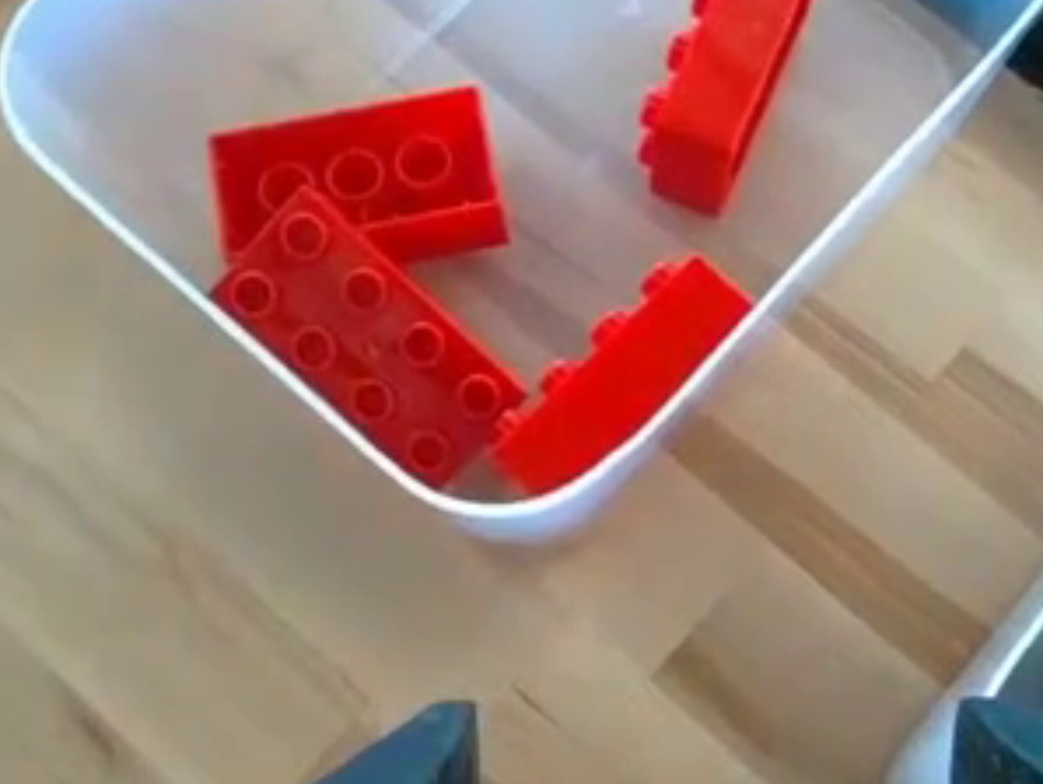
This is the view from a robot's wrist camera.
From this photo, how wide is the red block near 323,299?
3.1 centimeters

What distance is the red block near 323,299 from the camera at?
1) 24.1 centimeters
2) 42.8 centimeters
1) 24.1 centimeters

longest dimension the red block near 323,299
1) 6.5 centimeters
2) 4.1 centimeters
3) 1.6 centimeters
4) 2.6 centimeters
1) 6.5 centimeters

